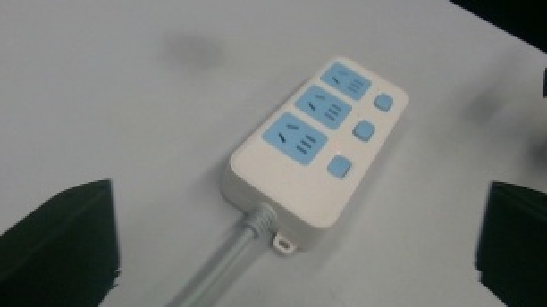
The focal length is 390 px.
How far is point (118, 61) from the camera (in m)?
0.297
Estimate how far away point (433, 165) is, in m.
0.306
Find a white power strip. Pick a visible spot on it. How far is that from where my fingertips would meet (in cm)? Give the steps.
Where the fingertips would meet: pixel (294, 195), depth ≈ 11.4 cm
White power strip: pixel (299, 165), depth ≈ 23.3 cm
Forward = object depth − fingertip depth = 23.3 − 11.4 = 11.9 cm
Right of the fingertips ≈ 1.3 cm
Down from the fingertips ≈ -1.0 cm
Total distance = √(forward² + right² + down²) = √(11.9² + 1.3² + (-1.0)²) = 12.0 cm
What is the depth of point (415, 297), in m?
0.230
